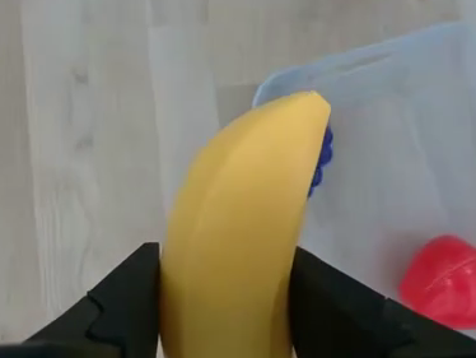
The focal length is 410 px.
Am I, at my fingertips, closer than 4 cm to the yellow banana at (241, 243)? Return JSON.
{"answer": true}
